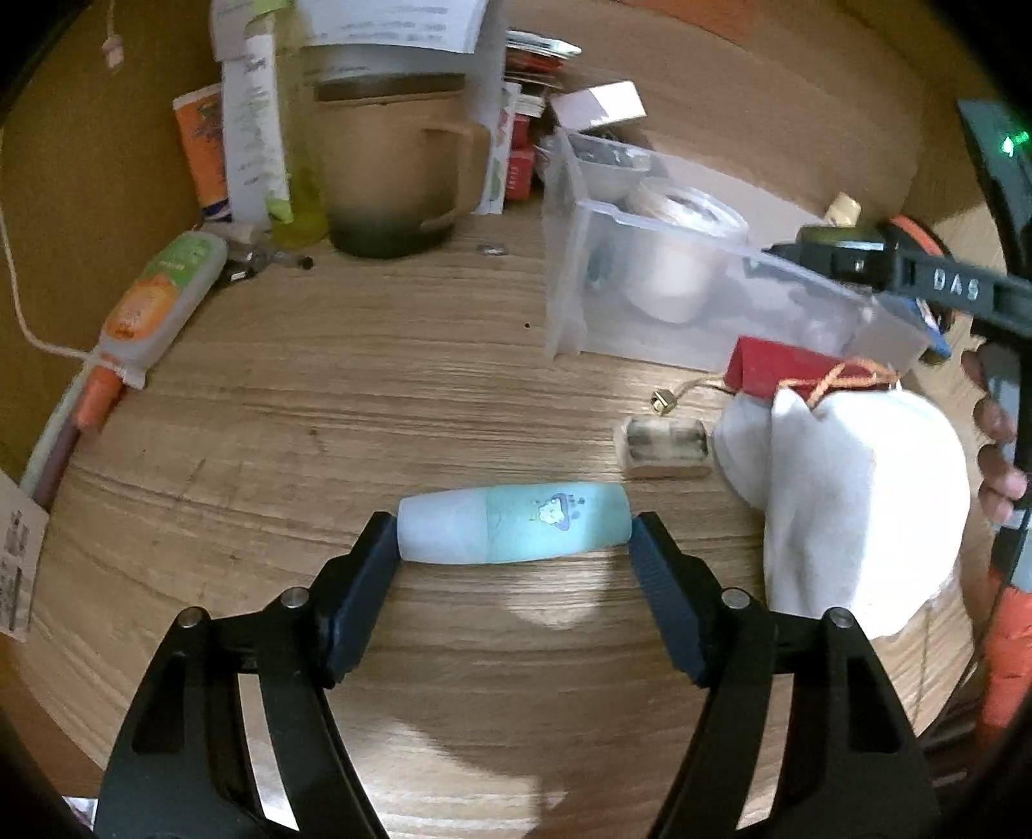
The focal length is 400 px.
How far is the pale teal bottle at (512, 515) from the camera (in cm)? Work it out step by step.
Real size ≈ 2.2 cm
Endpoints: (510, 485), (517, 562)
Size in pixels = √((517 − 510)² + (562 − 485)²) = 77 px
Distance = focal length × real size ÷ size in pixels = 400 × 2.2 ÷ 77 = 11.4 cm
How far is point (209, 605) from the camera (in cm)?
9.4
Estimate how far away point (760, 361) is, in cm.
12.9
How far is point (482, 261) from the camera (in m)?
0.230
